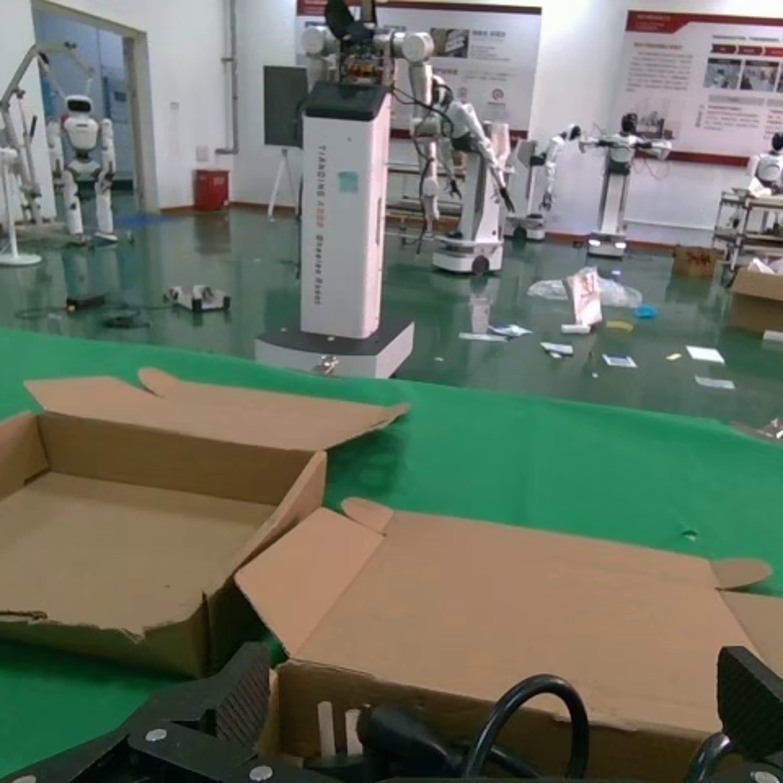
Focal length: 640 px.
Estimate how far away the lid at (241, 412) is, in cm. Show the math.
True size ≈ 30.5 cm
Endpoints: (27, 381), (369, 431)
Size in pixels = √((369 − 27)² + (431 − 381)²) = 346 px
Distance from the camera = focal length × true size / size in pixels = 640 × 30.5 / 346 = 56.4 cm
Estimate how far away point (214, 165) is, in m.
6.731
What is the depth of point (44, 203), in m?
5.177
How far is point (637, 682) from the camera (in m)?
0.306
